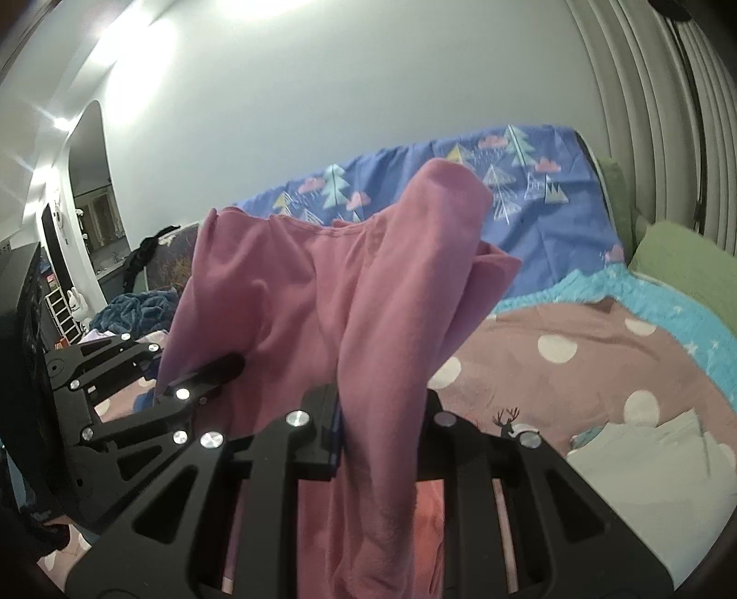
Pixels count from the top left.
> So how far away from us is the surface at (413, 315) in this picture?
I'd estimate 0.086 m.
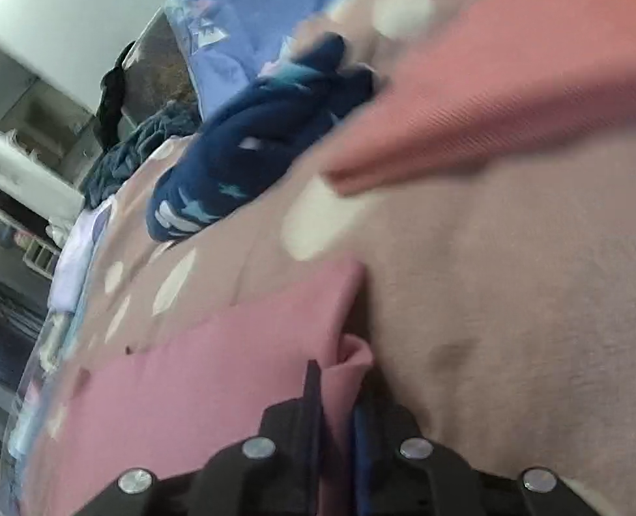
> So how far away from us is the surface at (135, 114) in this picture?
I'd estimate 1.305 m.
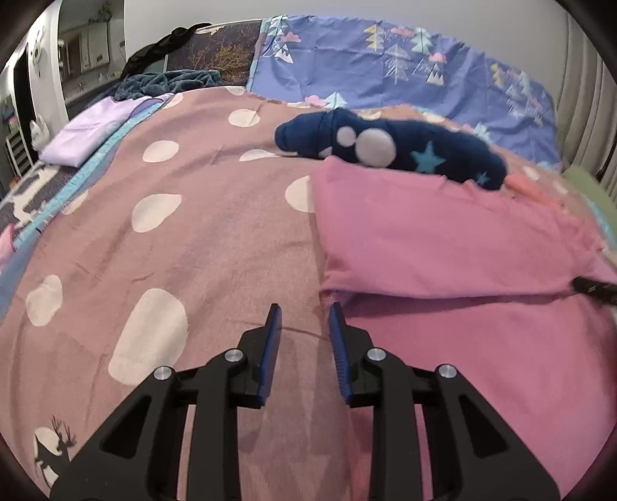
> So how far away from us is the surface at (216, 126) in this picture?
I'd estimate 0.405 m.
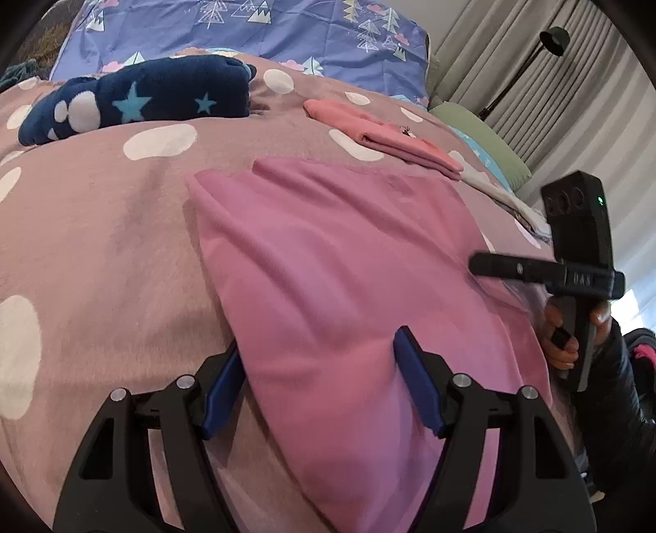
> So how far away from us is the surface at (477, 156) in this picture?
I'd estimate 0.676 m.
